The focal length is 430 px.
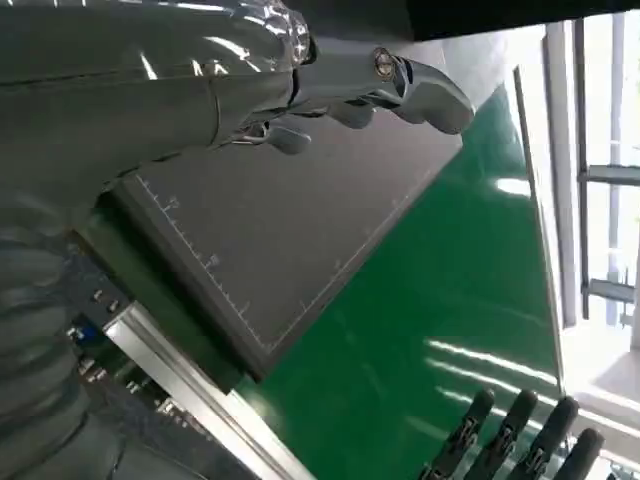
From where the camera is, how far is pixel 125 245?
25.0cm

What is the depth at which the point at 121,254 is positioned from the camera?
0.249 meters

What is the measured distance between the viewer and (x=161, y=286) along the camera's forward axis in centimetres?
26.6

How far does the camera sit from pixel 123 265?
0.821ft

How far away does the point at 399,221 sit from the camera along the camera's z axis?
0.431m
